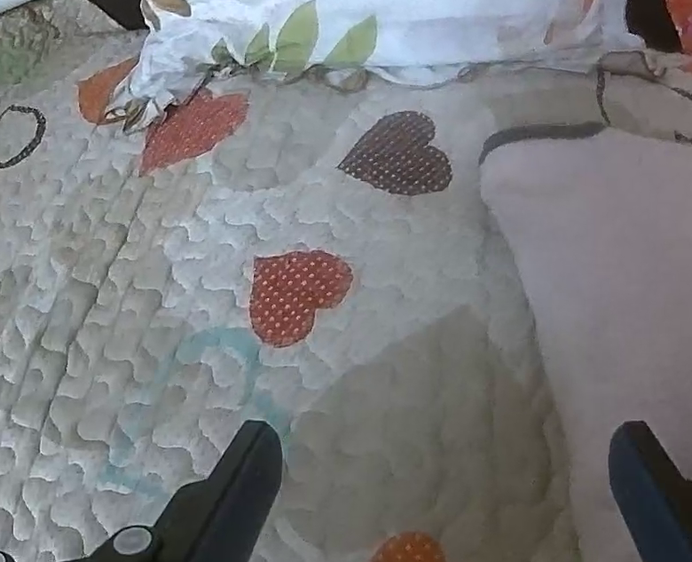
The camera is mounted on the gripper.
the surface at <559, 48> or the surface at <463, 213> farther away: The surface at <559, 48>
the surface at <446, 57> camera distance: 38.1 centimetres
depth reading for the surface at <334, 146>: 35.4 centimetres
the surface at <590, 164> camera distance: 26.9 centimetres
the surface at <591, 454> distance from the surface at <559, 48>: 32.6 centimetres
